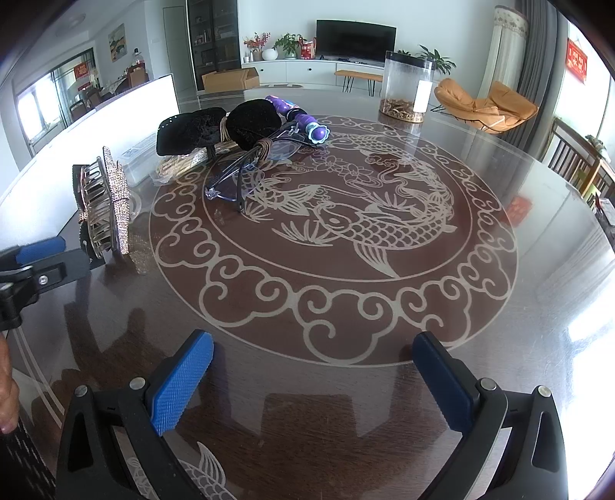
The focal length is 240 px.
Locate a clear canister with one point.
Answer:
(406,89)

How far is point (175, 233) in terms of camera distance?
163 mm

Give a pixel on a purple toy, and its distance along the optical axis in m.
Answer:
[304,119], 0.241 m

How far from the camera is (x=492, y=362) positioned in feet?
0.342

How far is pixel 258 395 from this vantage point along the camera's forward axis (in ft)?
0.328

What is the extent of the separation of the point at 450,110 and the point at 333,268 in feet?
6.438

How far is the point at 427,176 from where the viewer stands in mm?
215

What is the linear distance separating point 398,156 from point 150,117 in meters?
0.377

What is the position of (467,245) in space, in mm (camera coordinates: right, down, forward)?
(125, -14, 159)

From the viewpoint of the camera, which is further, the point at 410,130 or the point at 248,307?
the point at 410,130

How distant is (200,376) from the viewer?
0.091m

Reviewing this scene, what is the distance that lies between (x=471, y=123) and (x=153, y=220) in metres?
1.925

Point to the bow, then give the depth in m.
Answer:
[227,127], 0.186 m

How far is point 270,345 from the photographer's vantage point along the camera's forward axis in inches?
4.56

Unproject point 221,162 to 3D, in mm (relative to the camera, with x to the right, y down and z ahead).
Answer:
(-95, -107, 223)

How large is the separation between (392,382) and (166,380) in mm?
102

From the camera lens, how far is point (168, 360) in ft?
0.251

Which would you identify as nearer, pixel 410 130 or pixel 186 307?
pixel 186 307

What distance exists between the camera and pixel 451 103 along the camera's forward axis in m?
1.248
